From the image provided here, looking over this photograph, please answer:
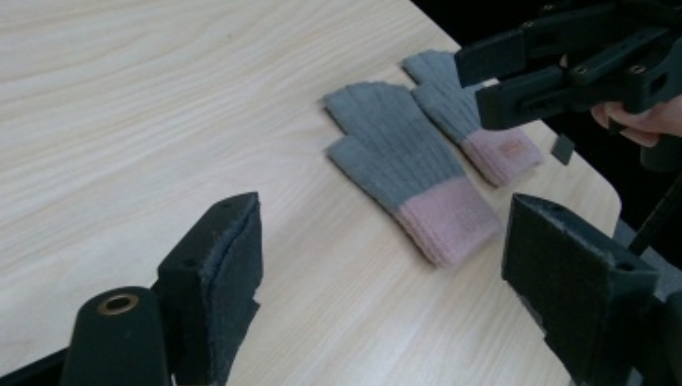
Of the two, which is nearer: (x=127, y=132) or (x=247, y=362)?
(x=247, y=362)

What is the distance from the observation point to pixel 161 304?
0.07 metres

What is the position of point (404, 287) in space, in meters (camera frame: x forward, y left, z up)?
(0.258, -0.040, -0.060)

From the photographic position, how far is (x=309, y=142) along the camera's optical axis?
291 millimetres

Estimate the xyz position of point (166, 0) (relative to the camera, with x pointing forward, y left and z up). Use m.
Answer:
(0.309, 0.131, 0.144)

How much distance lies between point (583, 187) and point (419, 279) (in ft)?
0.81

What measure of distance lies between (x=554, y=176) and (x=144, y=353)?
0.41m

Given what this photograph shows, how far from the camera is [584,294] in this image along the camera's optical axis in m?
0.07

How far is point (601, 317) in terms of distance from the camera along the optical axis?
69 mm

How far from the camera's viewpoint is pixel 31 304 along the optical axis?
0.18 metres

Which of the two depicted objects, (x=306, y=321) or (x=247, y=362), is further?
(x=306, y=321)

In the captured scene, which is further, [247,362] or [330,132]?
[330,132]

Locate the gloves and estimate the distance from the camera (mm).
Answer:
[439, 217], 276 mm

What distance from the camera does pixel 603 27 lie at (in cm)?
22.2

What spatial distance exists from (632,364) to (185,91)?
0.889 feet

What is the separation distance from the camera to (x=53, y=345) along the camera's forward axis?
0.17m

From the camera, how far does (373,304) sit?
24.3cm
